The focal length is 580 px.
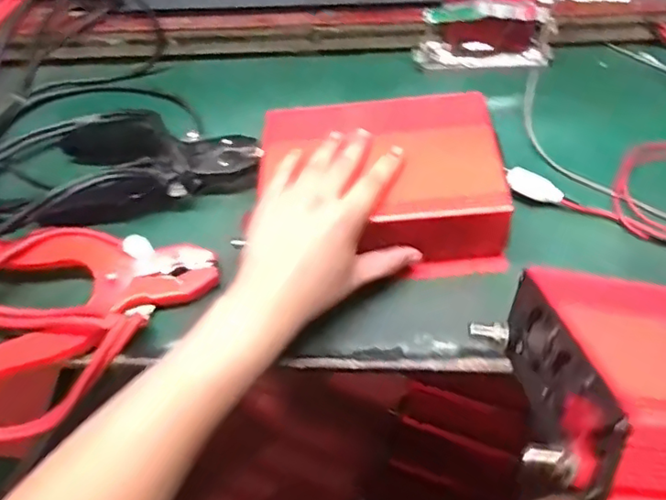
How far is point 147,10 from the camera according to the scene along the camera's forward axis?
0.648 meters

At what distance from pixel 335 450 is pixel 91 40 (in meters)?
0.849

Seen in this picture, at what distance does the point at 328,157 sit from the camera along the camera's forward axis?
48.0 centimetres

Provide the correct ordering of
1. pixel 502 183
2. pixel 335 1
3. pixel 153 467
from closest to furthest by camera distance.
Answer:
pixel 153 467 < pixel 502 183 < pixel 335 1

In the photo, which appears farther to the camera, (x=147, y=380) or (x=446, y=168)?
(x=446, y=168)

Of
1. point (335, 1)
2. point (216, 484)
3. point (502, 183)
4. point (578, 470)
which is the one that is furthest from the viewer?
point (216, 484)

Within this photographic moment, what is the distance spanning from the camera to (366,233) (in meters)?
0.459

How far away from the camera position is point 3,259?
1.686ft

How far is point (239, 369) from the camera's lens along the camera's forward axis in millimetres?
410

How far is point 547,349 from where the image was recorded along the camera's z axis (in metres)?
0.322

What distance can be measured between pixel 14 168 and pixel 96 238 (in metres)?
0.157

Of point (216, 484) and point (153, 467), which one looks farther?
point (216, 484)

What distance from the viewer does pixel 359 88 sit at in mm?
653

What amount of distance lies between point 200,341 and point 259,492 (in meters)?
0.836

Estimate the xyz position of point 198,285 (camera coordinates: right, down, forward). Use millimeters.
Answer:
(-111, 27, 510)

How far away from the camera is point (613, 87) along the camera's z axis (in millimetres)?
614

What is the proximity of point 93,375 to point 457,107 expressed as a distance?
0.377m

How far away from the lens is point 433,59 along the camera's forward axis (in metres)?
0.626

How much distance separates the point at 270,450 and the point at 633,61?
3.049 ft

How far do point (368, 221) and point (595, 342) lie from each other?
8.13 inches

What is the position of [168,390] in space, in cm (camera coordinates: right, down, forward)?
(-10.2, 8.6, 39.4)

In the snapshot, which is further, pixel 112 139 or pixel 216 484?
pixel 216 484

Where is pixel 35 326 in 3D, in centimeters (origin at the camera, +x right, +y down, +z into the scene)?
(-23.4, 5.7, 49.8)
